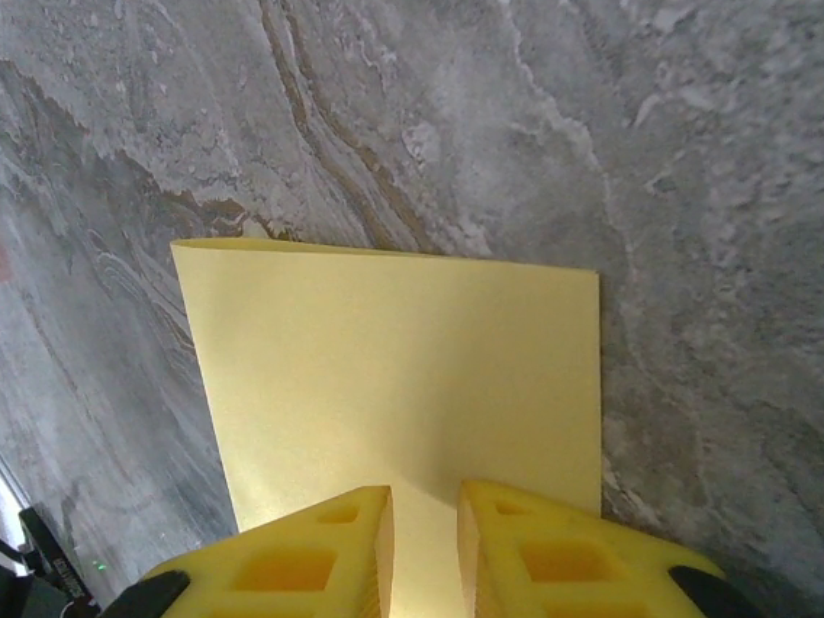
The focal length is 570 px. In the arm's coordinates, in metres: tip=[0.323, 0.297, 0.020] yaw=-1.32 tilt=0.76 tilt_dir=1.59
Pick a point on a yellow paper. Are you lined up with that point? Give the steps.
Yellow paper: pixel (359, 367)
Going straight down, the gripper lands at: (443, 500)
Offset right in the image ≈ -0.018 m
Offset up in the image ≈ 0.020 m
Image right, in the arm's axes = (cos(yaw), sin(yaw)) = (cos(-1.32), sin(-1.32)) = (0.248, -0.969)
Image up, in the arm's axes = (-sin(yaw), cos(yaw)) = (0.969, 0.248)
Move = offset right × image right + offset up × image up = -0.018 × (0.248, -0.969) + 0.020 × (0.969, 0.248) = (0.015, 0.022) m
Target = tip + move = (0.323, 0.297) + (0.015, 0.022) = (0.338, 0.319) m
Length of the move = √(0.015² + 0.022²) = 0.027 m
Lined up (within 0.02 m)? 0.027 ≥ 0.02, so no
